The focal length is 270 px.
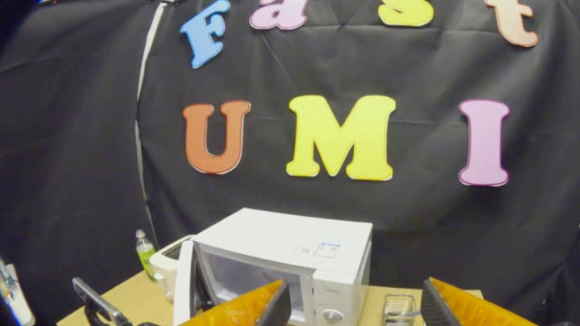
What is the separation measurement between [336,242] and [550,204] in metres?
0.76

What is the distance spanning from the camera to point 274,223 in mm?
718

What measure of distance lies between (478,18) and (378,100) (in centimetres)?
52.4

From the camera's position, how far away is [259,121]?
0.91m

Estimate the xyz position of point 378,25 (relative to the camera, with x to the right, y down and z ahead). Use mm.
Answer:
(265, -539, 729)

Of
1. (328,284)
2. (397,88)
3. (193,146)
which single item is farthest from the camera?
(193,146)

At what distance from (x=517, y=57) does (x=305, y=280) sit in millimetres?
985

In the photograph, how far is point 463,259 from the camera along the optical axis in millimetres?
684

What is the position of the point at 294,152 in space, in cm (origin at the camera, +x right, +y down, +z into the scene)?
(1.4, -4.1, 88.8)

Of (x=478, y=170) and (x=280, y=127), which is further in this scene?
(x=280, y=127)

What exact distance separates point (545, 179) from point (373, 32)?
2.666 feet

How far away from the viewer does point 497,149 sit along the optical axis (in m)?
0.61

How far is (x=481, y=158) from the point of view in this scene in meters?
0.64

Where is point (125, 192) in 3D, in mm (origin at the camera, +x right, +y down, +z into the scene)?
(-648, 104, 852)

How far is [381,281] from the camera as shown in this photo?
810mm

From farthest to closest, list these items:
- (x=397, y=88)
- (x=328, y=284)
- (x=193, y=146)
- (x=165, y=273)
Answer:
(x=193, y=146)
(x=397, y=88)
(x=165, y=273)
(x=328, y=284)

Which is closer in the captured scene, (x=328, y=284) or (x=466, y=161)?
(x=328, y=284)

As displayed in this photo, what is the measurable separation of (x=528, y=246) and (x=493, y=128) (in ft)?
1.66

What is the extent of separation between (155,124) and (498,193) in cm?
124.9

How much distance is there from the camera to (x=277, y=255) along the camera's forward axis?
52.3cm

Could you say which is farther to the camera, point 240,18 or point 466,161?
point 240,18

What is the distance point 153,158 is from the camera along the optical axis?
928mm

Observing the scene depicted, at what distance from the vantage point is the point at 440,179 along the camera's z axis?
0.70 metres
